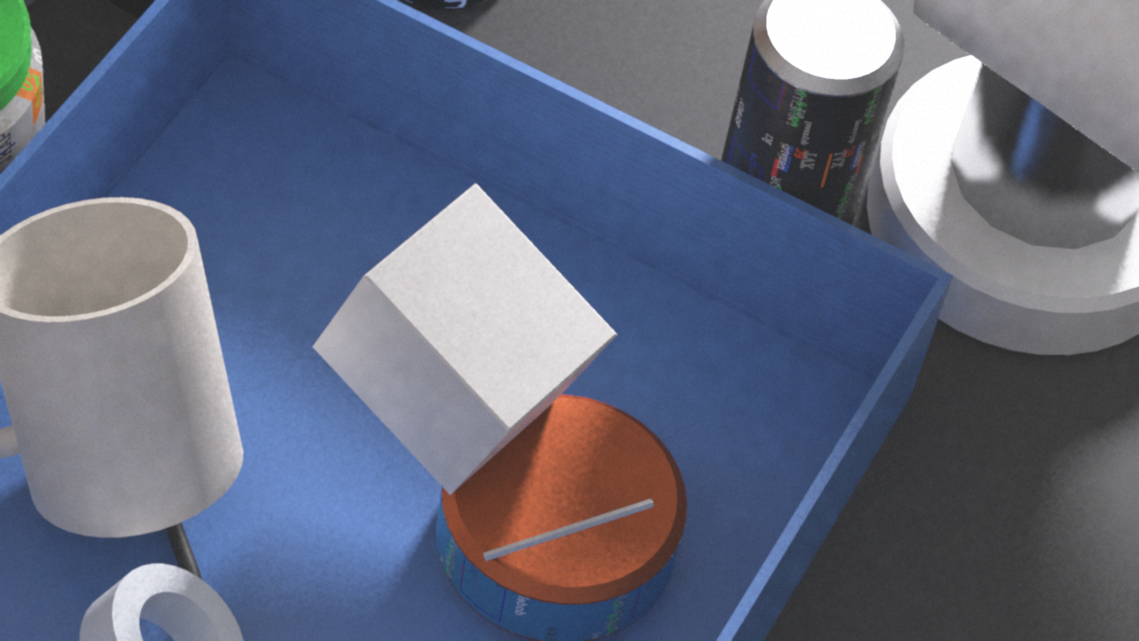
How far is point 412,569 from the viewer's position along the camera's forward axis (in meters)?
1.067

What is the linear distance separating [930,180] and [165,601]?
1.106 feet

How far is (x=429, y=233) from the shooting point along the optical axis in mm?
1007

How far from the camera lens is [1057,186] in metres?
1.112

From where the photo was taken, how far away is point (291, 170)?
116.4 centimetres

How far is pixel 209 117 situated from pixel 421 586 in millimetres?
221

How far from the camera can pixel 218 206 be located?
1.150 m

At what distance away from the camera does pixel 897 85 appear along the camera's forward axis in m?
1.226

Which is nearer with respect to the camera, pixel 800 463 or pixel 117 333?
pixel 117 333

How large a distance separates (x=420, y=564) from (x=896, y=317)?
0.634 ft

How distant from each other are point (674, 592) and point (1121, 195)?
0.732ft

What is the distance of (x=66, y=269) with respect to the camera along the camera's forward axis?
1.043 m

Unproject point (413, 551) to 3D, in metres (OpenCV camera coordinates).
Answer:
(-0.054, 0.081, 1.071)

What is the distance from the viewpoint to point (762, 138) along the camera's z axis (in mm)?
1078

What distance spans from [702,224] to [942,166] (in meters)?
0.102

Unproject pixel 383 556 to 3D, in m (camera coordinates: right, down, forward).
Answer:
(-0.065, 0.082, 1.069)

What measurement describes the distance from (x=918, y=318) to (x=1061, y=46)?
105 millimetres

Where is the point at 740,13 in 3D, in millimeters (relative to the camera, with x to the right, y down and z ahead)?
(69, -124, 1239)

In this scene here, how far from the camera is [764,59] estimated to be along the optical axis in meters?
1.053

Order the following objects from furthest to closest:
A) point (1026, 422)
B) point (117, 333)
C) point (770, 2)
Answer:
point (1026, 422), point (770, 2), point (117, 333)

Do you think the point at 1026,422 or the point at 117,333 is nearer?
the point at 117,333

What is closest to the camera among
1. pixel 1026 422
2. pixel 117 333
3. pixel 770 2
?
pixel 117 333

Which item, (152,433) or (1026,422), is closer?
(152,433)
